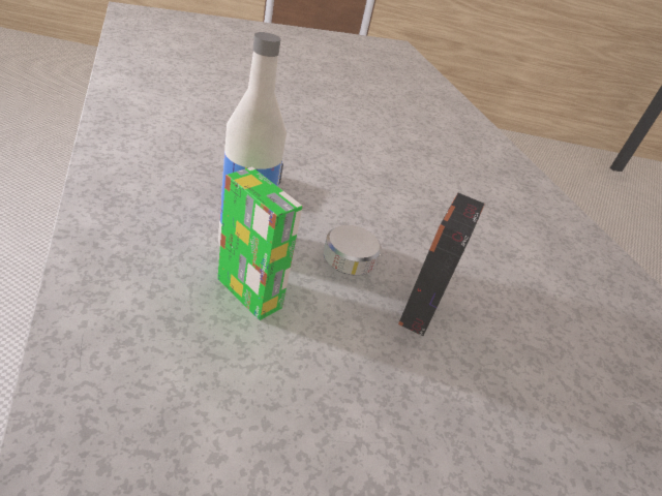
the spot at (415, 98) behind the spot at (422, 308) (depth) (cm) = 70.8
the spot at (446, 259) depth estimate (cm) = 59.5
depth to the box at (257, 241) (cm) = 57.7
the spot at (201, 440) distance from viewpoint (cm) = 50.1
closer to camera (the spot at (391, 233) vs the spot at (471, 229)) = spot at (471, 229)
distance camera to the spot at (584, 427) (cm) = 60.9
